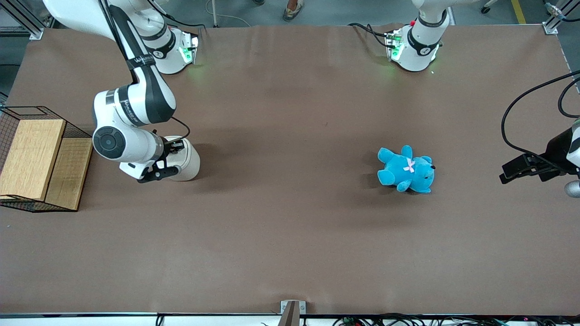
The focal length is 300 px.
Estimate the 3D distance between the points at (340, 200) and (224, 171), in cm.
44.3
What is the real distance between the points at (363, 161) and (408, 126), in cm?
24.1
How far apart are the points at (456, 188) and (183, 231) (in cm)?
99.9
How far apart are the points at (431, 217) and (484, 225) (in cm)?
17.9
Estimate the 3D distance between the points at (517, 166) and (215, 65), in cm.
114.4
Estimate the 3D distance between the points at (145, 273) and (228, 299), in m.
0.299
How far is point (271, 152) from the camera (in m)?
1.157
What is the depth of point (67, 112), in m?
1.240
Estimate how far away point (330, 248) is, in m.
1.025
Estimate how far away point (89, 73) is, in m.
1.308
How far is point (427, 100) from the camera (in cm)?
121.8
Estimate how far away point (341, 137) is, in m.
1.172
